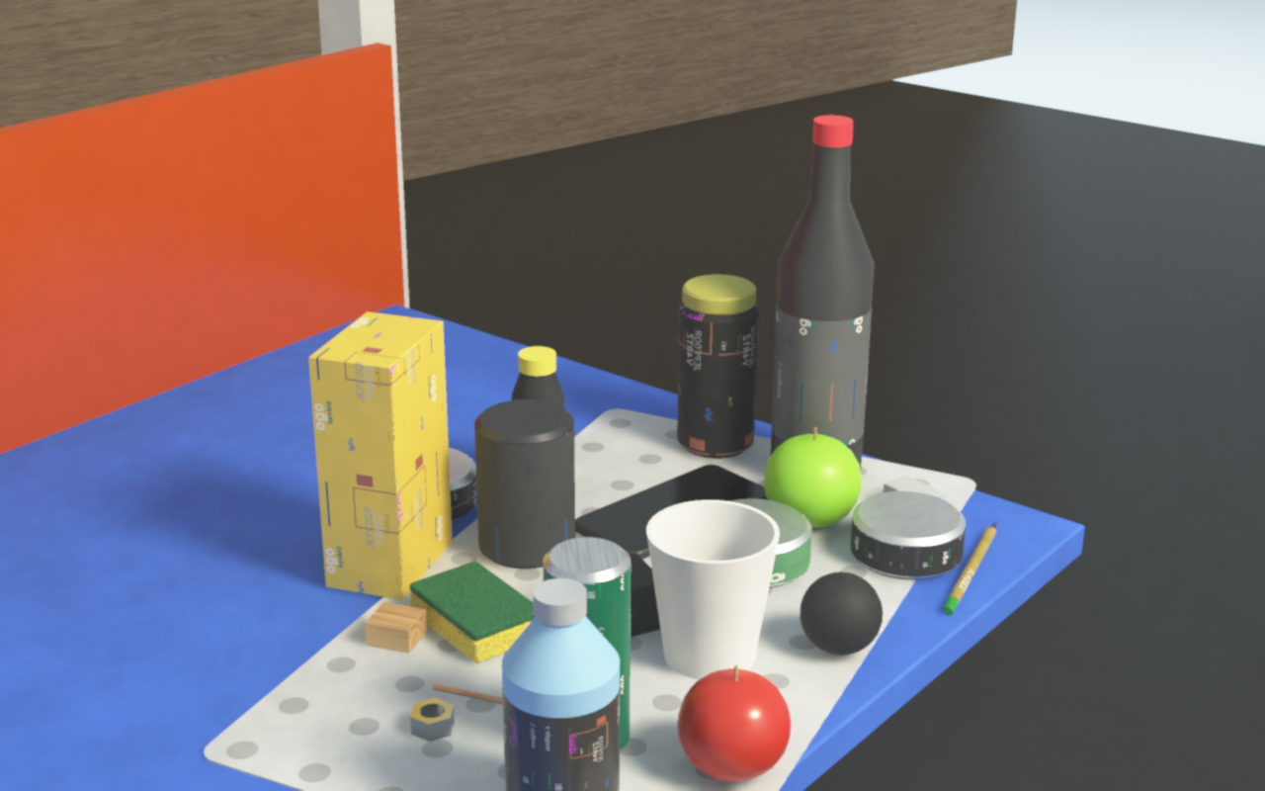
Query: I want to know how far the jar near (x=716, y=366) is from the camera. [metres] Just the number.
Result: 1.44
Query: For this image, determine the depth of the spot at pixel (x=366, y=592). [metres] Just the number.
Result: 1.27
Query: The spot at pixel (x=1144, y=754) and the spot at pixel (x=710, y=480): which of them is farther from the lens?
Result: spot at pixel (x=1144, y=754)
Query: How far does the spot at pixel (x=595, y=223) lie from the point of view of this shot in metres? Just the number.
Result: 4.70
Query: The spot at pixel (x=257, y=671) vs the bottle near (x=560, y=698): how much deeper into the scene is the first in metres? Just the number.
Result: 0.21
Query: How far does the nut near (x=432, y=719) lie from the point of view of this shot in metres? Just the number.
Result: 1.10
Query: Given the spot at pixel (x=567, y=595) and the spot at pixel (x=766, y=649), return the one farther from the camera.
Result: spot at pixel (x=766, y=649)
